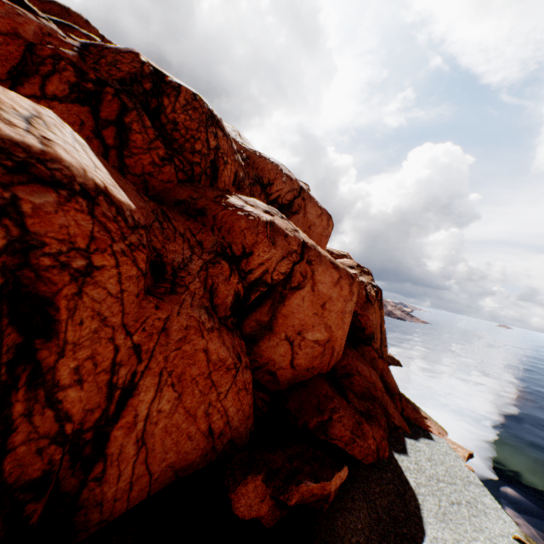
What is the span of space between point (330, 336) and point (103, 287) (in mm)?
17142

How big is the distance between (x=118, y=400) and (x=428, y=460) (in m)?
21.3

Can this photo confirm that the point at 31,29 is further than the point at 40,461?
Yes

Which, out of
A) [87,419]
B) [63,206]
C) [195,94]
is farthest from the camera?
[195,94]

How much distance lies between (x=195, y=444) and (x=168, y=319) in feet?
18.8

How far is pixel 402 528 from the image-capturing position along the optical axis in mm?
13281

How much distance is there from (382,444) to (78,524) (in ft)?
54.1

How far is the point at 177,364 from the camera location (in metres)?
11.1

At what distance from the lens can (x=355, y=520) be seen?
12312mm

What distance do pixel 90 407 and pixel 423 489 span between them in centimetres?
1887

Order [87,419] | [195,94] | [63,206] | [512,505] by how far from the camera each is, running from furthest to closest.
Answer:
[512,505]
[195,94]
[87,419]
[63,206]

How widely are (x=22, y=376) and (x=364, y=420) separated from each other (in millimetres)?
18691

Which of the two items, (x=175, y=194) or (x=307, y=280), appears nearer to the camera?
(x=175, y=194)

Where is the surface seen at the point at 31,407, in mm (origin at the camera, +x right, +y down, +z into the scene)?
(-5900, 3331, 6684)

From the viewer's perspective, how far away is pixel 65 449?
750cm

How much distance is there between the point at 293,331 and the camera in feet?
64.7

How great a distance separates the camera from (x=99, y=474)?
884cm

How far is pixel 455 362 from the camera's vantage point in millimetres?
62219

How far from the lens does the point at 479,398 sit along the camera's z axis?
40281mm

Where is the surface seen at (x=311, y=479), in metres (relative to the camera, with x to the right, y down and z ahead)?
(1.59, 8.34, 10.91)

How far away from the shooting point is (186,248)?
43.8 ft

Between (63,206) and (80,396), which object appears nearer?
(63,206)

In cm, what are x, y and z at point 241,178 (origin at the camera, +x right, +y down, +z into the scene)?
(-289, -899, 2603)
